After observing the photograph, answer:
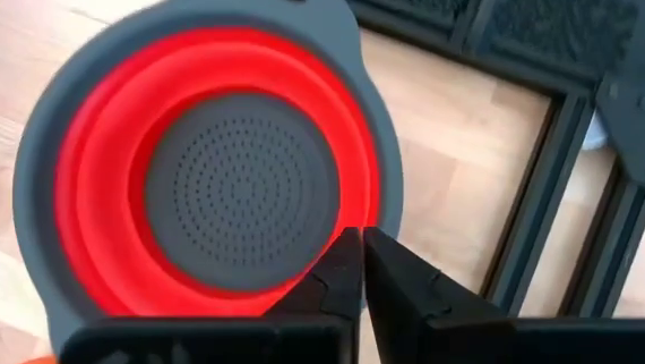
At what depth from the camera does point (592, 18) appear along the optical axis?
0.791 ft

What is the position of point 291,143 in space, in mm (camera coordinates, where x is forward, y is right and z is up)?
(261, -22, 27)

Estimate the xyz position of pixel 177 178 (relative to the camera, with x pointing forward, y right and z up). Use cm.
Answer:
(26.1, -10.4, 0.2)

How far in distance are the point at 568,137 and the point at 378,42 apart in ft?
0.472

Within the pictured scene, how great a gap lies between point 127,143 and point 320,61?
0.133 m

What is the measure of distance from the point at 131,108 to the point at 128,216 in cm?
7.0

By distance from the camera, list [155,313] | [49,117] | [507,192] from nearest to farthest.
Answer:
[49,117], [155,313], [507,192]

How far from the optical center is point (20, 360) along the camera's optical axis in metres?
0.272

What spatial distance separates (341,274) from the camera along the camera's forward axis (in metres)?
0.073

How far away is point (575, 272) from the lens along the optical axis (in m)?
0.243

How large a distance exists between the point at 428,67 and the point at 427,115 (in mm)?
34

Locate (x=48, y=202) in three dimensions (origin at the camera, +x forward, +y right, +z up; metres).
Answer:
(0.199, -0.151, -0.011)

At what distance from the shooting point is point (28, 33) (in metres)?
0.280

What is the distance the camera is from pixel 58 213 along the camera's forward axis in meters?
0.203

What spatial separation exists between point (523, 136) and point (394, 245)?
0.210 m

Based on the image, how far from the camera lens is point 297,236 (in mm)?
261

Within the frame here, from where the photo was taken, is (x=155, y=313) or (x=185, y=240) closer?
(x=155, y=313)

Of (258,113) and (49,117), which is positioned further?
(258,113)

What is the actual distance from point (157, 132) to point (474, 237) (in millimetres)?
230

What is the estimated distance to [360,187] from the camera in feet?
0.683

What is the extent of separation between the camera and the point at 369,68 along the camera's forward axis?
0.862ft

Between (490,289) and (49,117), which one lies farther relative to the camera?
(490,289)

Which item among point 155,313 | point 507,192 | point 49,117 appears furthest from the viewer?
point 507,192
